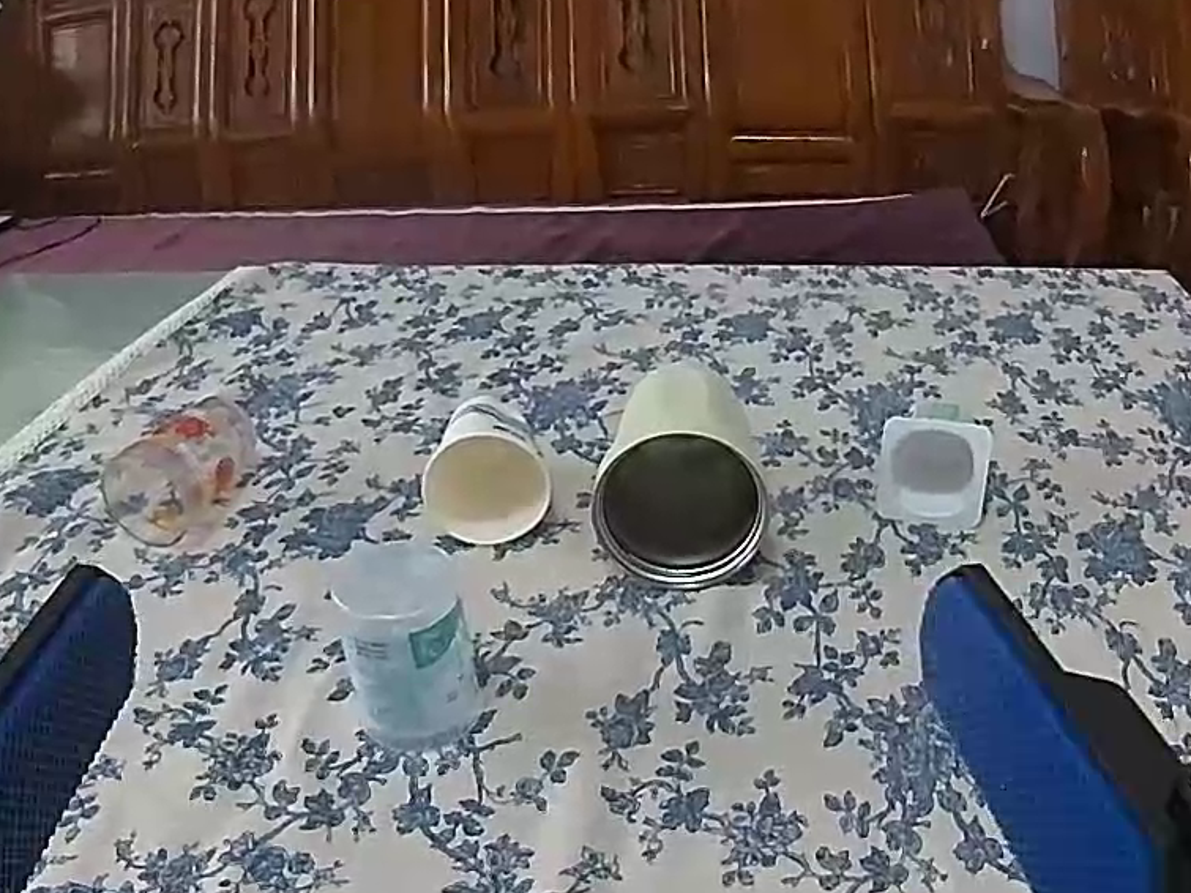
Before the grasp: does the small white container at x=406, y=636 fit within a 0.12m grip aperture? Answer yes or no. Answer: yes
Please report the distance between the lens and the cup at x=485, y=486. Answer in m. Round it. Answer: 0.54m
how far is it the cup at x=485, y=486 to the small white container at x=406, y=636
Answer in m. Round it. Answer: 0.17m
